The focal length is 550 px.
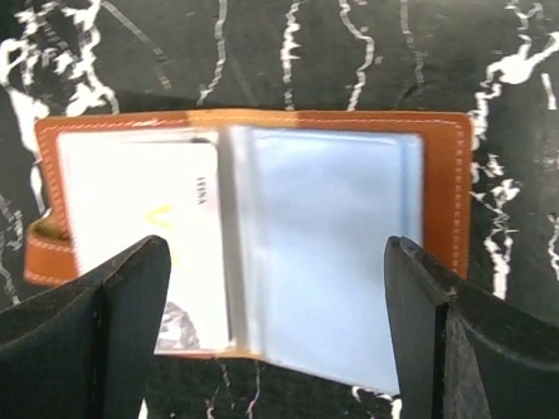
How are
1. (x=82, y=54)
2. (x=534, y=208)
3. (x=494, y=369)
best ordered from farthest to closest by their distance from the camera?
(x=82, y=54)
(x=534, y=208)
(x=494, y=369)

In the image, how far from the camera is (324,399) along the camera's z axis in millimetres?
230

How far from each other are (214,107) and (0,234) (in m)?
0.135

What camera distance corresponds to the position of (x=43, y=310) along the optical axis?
94mm

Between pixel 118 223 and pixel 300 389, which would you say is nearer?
pixel 118 223

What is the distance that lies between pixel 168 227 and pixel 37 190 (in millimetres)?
80

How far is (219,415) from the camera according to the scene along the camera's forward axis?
254 mm

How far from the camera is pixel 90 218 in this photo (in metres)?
0.209

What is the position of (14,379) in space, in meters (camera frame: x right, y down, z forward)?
(-0.033, 0.021, 0.071)

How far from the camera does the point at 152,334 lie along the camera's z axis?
0.136m

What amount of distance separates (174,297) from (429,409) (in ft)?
0.445

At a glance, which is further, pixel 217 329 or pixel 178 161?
pixel 217 329

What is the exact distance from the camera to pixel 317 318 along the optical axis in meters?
0.202

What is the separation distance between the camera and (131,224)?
0.682 ft

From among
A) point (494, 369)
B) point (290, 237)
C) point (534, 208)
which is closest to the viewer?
point (494, 369)

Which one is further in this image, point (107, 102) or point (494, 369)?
point (107, 102)

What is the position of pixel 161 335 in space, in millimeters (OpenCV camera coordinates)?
(-48, 51, 227)

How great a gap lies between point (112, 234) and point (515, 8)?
0.160 metres

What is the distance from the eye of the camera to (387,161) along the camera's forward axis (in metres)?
0.169

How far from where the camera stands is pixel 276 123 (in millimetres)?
187

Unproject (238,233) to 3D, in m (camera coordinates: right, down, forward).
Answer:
(-0.015, 0.009, 0.204)

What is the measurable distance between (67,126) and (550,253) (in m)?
0.175

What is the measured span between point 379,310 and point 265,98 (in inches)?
3.35
